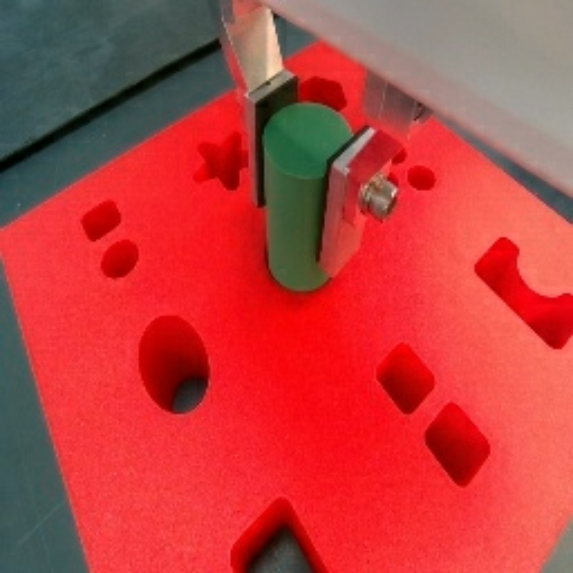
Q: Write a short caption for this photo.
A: Gripper holding a green cylinder over a red board
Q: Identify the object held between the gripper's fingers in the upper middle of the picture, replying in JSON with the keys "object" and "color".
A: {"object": "cylinder", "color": "green"}
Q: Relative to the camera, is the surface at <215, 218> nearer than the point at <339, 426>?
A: No.
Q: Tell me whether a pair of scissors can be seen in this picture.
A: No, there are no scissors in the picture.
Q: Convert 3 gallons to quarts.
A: 3 gallons is equal to 12 quarts.
